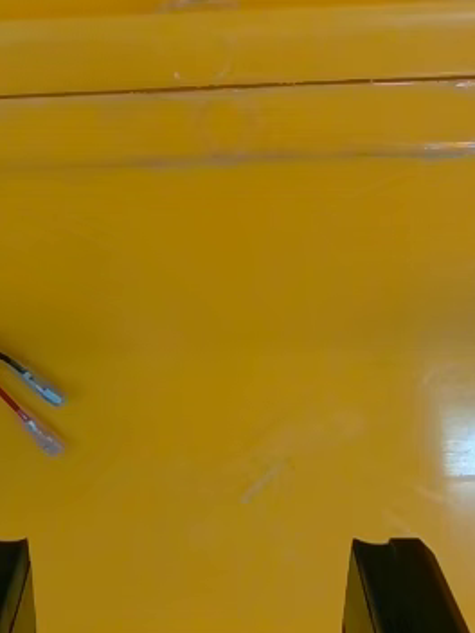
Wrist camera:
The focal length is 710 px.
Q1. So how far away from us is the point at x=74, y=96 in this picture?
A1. 14.0 cm

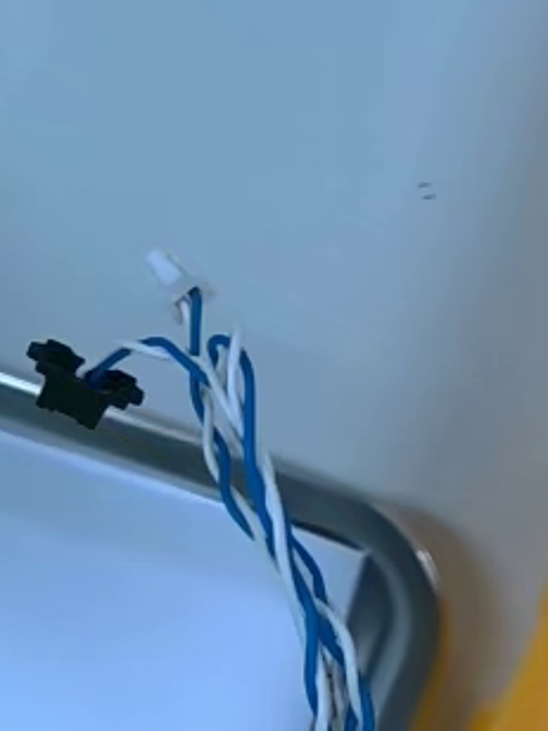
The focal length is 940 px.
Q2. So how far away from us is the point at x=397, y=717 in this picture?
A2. 24.5 cm

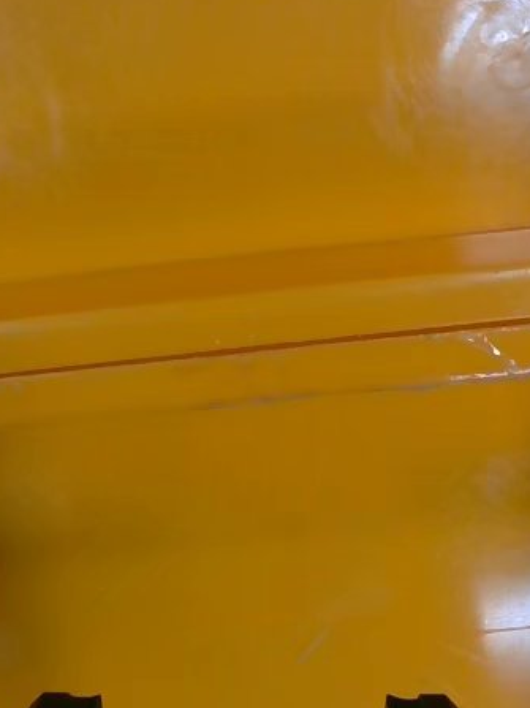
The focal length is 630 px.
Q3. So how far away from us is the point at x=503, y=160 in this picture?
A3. 23.3 cm

